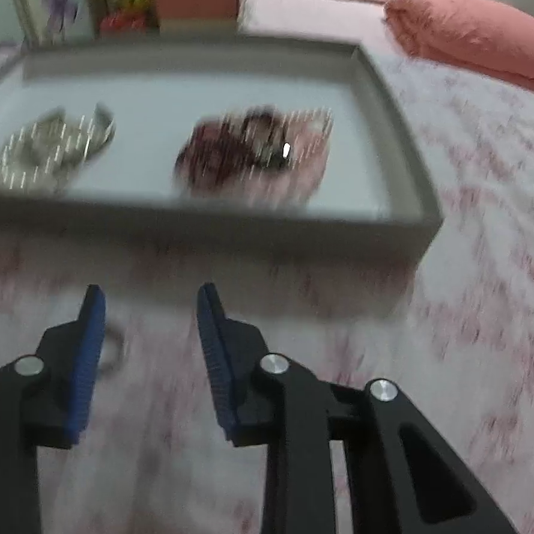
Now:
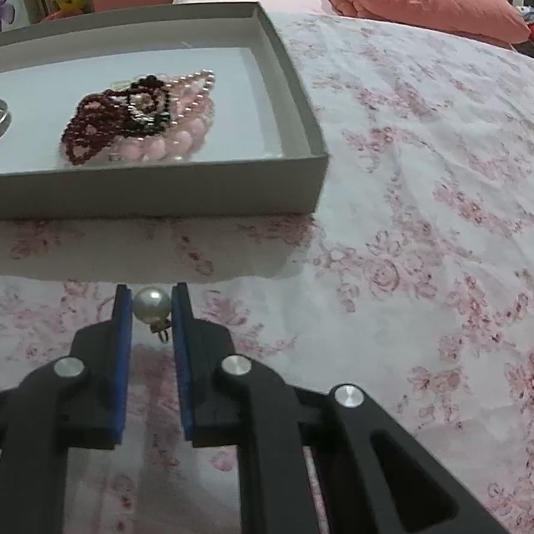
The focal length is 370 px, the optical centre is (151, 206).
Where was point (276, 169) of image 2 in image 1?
[398, 224]
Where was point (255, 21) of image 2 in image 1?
[354, 62]
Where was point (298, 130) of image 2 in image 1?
[406, 184]
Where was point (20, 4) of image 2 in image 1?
[82, 2]
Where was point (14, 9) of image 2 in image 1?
[76, 6]
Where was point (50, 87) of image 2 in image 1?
[153, 102]
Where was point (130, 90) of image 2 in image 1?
[247, 121]
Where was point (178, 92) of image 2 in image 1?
[297, 131]
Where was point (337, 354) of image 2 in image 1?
[430, 395]
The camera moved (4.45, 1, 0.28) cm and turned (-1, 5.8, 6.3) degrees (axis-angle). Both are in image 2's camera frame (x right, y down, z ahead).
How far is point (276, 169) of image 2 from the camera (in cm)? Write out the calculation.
Match in image 1: (398, 224)
Lens distortion: too large to triangulate
Depth by eye ≈ 14.0 cm
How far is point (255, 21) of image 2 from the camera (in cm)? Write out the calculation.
Match in image 1: (354, 62)
Lens distortion: too large to triangulate
Depth by eye ≈ 27.4 cm
